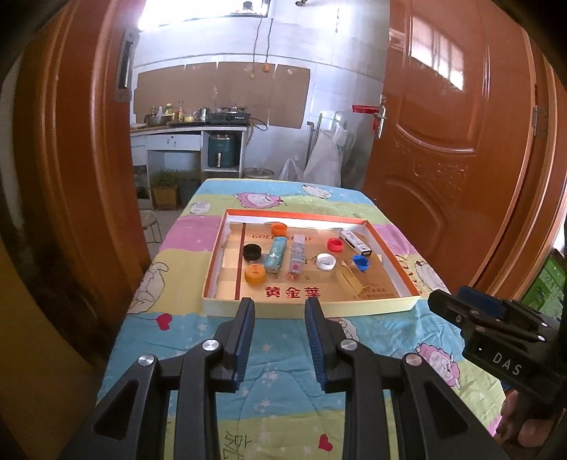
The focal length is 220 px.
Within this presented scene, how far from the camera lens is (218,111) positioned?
1441 millimetres

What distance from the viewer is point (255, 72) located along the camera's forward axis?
156.6 cm

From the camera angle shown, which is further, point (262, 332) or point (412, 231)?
point (412, 231)

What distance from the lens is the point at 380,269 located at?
35.7 centimetres

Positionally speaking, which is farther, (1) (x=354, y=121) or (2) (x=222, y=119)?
(1) (x=354, y=121)

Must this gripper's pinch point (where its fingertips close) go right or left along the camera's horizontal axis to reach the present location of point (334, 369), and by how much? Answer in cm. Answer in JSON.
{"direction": "right", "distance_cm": 2.0}

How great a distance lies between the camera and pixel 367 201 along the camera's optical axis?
2.170 ft

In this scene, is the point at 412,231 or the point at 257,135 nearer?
the point at 412,231

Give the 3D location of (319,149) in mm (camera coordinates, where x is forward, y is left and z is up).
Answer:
(1523, -293, 743)

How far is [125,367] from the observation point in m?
0.161

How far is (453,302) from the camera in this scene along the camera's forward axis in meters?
0.120

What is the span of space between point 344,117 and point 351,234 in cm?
200.6

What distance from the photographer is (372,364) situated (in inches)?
2.54

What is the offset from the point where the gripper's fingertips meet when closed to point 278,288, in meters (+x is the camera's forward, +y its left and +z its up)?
(0.168, 0.004, -0.023)

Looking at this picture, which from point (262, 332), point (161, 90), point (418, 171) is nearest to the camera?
point (262, 332)

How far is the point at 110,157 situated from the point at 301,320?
0.302m

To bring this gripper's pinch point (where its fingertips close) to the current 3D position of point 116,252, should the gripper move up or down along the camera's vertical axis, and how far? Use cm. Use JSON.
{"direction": "up", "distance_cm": 2.8}

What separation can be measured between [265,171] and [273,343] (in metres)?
1.958

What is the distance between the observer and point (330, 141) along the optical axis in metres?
1.403

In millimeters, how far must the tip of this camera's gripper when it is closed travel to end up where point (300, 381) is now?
123

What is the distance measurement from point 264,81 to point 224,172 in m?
1.011

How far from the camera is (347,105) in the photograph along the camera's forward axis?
71.60 inches

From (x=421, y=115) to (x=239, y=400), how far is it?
1.017m

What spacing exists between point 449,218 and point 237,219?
66.5cm

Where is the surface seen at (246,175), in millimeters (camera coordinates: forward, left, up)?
(1867, 318, 648)

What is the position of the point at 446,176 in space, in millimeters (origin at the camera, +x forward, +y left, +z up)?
(558, -566, 244)

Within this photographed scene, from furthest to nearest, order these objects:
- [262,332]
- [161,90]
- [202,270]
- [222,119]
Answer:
[161,90]
[222,119]
[202,270]
[262,332]
